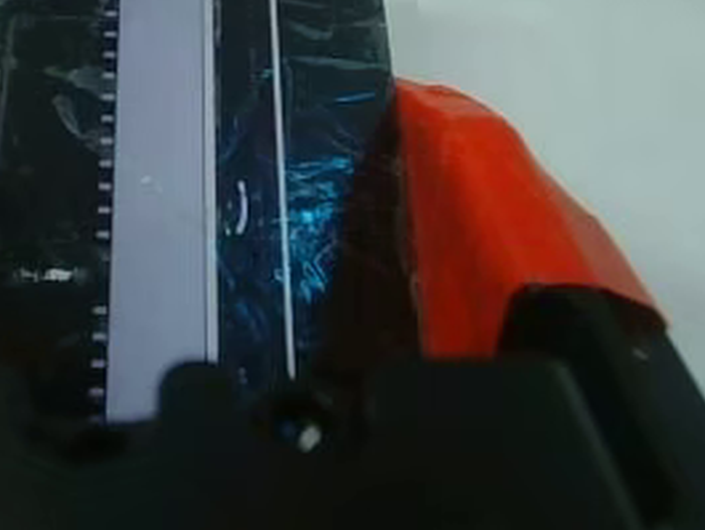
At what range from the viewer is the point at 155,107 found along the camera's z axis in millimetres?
106

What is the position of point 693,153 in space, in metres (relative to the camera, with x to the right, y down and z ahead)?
(0.063, -0.021, 0.163)

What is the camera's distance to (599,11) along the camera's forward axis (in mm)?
177

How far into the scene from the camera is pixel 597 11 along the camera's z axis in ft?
0.582

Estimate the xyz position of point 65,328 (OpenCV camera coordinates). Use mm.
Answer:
(-35, 8, 94)

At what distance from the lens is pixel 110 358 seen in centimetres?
9.5

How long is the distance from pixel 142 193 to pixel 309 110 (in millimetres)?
27

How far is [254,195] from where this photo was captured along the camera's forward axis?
4.18 inches

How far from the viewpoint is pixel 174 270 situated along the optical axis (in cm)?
10.0

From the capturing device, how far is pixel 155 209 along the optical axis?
10.2 cm

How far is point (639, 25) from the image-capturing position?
0.177 metres

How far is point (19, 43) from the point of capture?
10.4cm

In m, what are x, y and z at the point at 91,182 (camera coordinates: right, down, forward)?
(-0.034, -0.011, 0.101)
